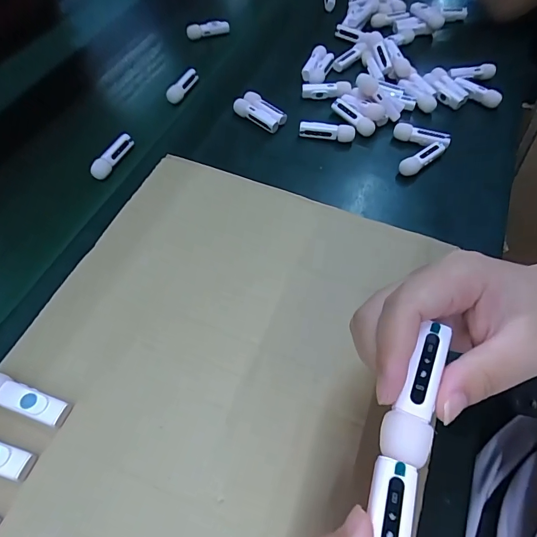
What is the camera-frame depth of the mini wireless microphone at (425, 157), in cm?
43.8
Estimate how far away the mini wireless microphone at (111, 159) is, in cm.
44.5
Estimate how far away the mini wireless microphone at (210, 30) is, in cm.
59.1
